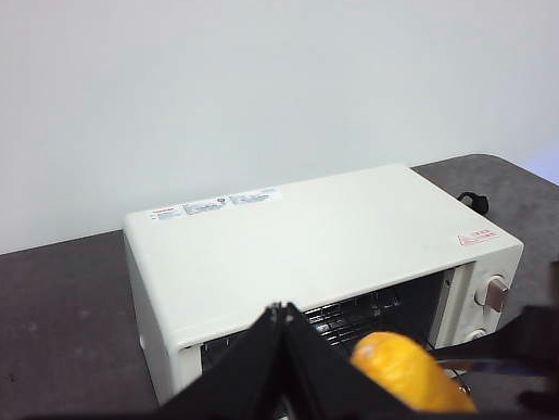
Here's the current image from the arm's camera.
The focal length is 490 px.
Relative to the camera, is the corn seen at x=409, y=371 nearer than the surface at x=113, y=295? Answer yes or no. Answer: yes
How far away does the surface at x=257, y=364 sit from the point where this was shot? Answer: About 94 millimeters.
Is the surface at x=424, y=378 more in the foreground than the surface at x=421, y=109? Answer yes or no. Answer: yes
camera to the surface at x=439, y=387 distance pls Answer: The surface at x=439, y=387 sits about 267 millimeters away.
Going by depth from the camera, is the surface at x=320, y=192 the nearer one relative to the surface at x=505, y=52? Answer yes or no. Answer: yes
